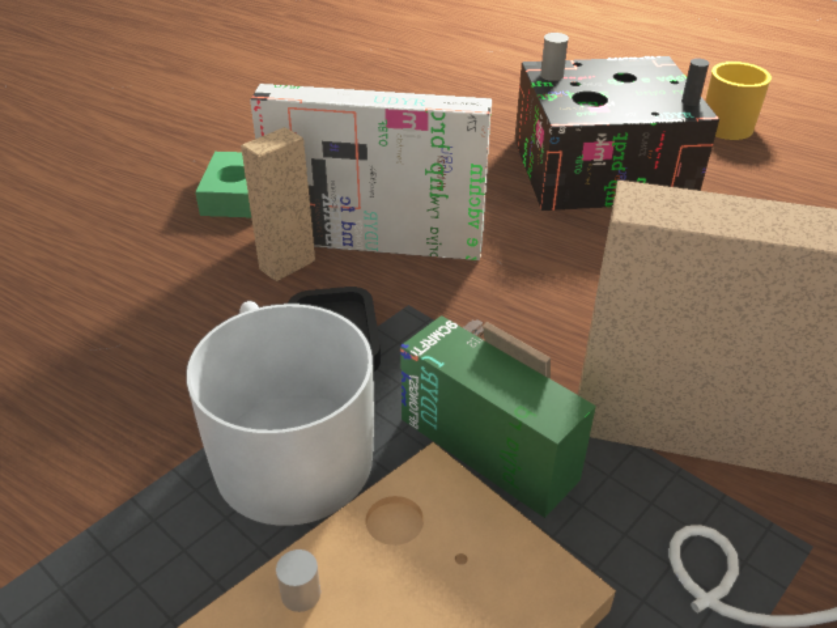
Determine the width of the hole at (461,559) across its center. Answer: roughly 0.6 cm
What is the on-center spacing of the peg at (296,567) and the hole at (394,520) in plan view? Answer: roughly 6.0 cm
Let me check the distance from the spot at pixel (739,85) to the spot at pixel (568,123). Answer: roughly 20.4 cm
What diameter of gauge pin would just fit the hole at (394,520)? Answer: roughly 3.0 cm
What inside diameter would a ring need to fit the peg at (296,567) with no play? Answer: roughly 1.9 cm
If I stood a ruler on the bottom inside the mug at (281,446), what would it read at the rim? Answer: roughly 6.9 cm
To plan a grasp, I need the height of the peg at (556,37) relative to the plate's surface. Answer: roughly 3.2 cm
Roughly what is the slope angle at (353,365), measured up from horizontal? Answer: roughly 89°
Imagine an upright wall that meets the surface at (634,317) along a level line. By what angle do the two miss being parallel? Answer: roughly 0°
